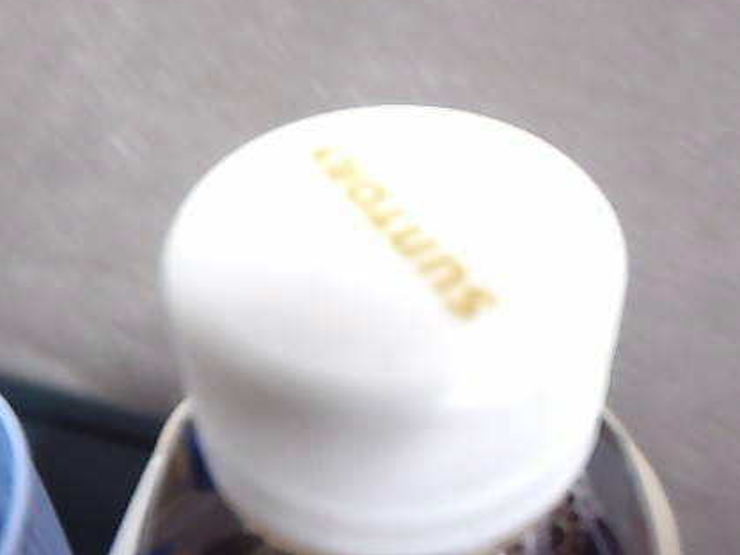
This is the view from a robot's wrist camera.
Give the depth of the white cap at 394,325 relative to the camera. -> 4.9 centimetres or so.
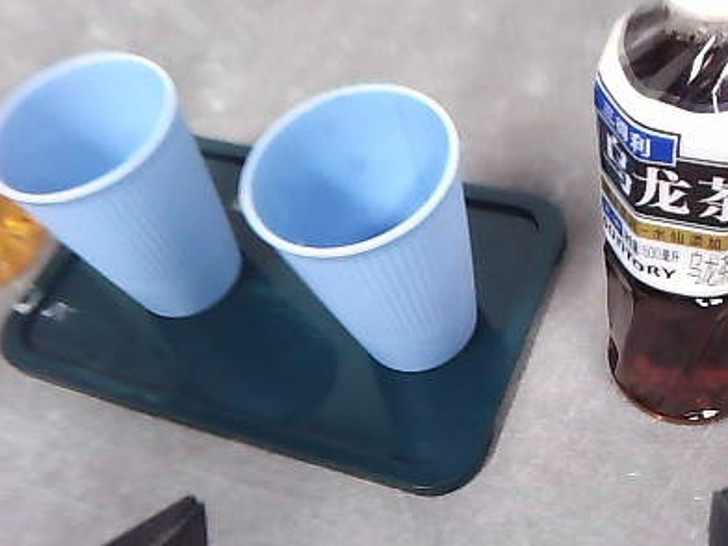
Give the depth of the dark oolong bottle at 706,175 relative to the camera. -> 21.2 centimetres or so.
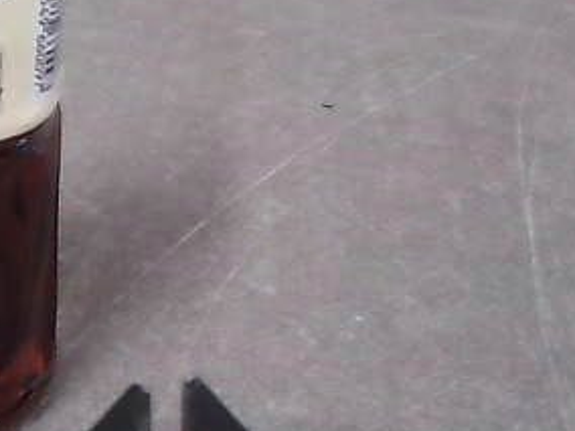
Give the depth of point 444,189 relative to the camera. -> 40.4 centimetres or so.
